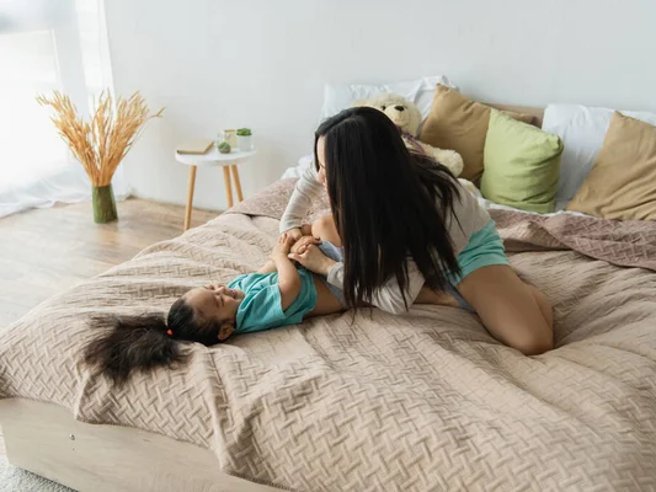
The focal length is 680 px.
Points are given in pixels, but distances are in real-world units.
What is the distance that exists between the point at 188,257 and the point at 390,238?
0.81 metres

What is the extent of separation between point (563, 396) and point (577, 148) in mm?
1416

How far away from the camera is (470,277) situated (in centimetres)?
168

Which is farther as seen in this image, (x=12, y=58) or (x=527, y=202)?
(x=12, y=58)

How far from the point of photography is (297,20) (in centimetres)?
306

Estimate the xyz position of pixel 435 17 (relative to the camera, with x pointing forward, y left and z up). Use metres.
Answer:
(2.81, -0.44, 0.94)

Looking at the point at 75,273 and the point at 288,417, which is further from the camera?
the point at 75,273

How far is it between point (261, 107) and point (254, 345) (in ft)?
6.24

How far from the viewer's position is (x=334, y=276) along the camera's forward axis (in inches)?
65.7

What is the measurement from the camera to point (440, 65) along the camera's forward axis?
2891 millimetres

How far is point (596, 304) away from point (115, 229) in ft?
7.87

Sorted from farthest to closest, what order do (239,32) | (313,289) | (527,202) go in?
(239,32) → (527,202) → (313,289)

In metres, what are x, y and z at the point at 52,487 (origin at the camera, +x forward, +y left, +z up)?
(1.73, 0.70, -0.61)

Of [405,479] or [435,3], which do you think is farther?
[435,3]

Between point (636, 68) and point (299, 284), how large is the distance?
171 centimetres

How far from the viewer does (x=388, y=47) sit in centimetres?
294

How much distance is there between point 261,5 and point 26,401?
2.13 metres

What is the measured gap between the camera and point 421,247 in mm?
1513

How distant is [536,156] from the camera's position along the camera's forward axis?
2435 mm

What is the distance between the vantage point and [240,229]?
90.3 inches

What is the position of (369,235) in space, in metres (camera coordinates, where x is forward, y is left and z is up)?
(1.50, -0.09, 0.02)

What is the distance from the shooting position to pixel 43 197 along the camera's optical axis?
3709mm

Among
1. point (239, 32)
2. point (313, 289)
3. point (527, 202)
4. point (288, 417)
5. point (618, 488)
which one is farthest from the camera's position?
point (239, 32)
